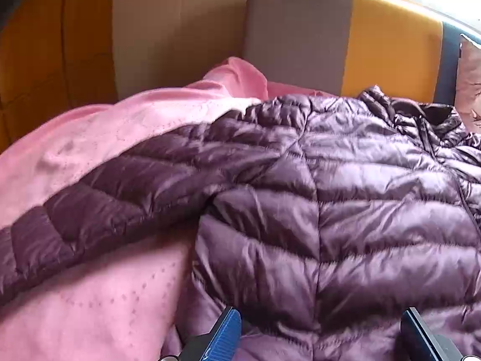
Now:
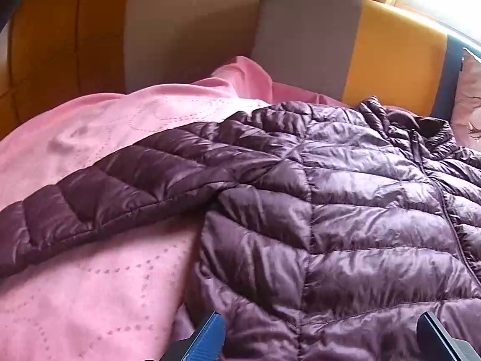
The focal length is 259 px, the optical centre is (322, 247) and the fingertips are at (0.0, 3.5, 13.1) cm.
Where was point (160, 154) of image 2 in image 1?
[146, 161]
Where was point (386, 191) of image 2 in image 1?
[400, 182]
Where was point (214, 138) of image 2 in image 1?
[205, 138]
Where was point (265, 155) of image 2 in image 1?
[262, 151]
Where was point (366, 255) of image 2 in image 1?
[384, 259]
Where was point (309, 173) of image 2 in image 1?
[313, 168]
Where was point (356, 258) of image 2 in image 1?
[372, 263]
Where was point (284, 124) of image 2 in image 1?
[281, 118]
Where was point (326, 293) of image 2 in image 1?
[342, 308]
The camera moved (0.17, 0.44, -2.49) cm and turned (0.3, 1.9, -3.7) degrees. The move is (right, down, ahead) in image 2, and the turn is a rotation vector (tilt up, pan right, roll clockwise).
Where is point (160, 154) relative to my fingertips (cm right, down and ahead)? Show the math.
Match in image 1: (146, 161)
Lens distortion: too large to triangulate
Depth by eye ~ 20.5 cm
Right of the camera ~ -15.9 cm
Down from the camera ~ -9.1 cm
Offset = (right, down, depth) - fingertips = (-15.9, -9.1, 20.5) - (0.0, 3.5, 13.1) = (-15.9, -12.6, 7.4) cm
Between the fingers? no
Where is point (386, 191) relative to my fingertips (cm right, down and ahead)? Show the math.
Match in image 1: (400, 182)
Lens distortion: small
Without the rotation = (400, 182) rotated by (-0.3, -1.9, 3.7) degrees = (395, 189)
Disparity in x = 395 - 386 = 9 px, too small to triangulate
Depth by eye ~ 23.4 cm
Right of the camera ~ 6.0 cm
Down from the camera ~ -5.3 cm
Offset = (right, down, depth) - fingertips = (6.0, -5.3, 23.4) - (0.0, 3.5, 13.1) = (6.0, -8.8, 10.3) cm
Between the fingers? no
